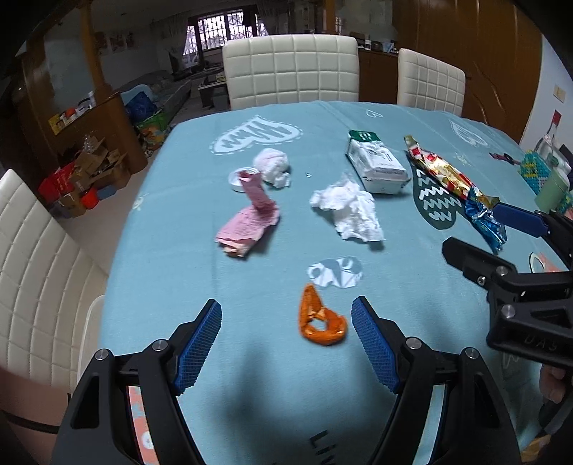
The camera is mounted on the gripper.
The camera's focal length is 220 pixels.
**Okay, the milk carton at x=375, y=165 versus the tabletop at x=172, y=172: which one's closer to the camera? Use a full sentence.**
Between the milk carton at x=375, y=165 and the tabletop at x=172, y=172, the one that comes first in depth is the milk carton.

**Distance of the point at x=176, y=83 from the lens? Use a full sentence.**
Relative to the camera, the point at x=176, y=83 sits at a depth of 126.0 inches.

**Tell me which of the point at x=274, y=138 and the point at x=345, y=426 sits nearer to the lens. Use a full sentence.**
Between the point at x=274, y=138 and the point at x=345, y=426, the lens is nearest to the point at x=345, y=426.

**Of the point at x=437, y=230 and the point at x=216, y=298, which one is farther from the camera? Use a full sentence.**
Comparing how far the point at x=216, y=298 and the point at x=437, y=230 are from the camera, the farther is the point at x=437, y=230.

**Determine whether the point at x=374, y=375 is located at a distance greater than 3 inches from the camera.**
Yes

**Taking 4 inches as the threshold, is the point at x=239, y=246 beyond it from the camera?**
Yes

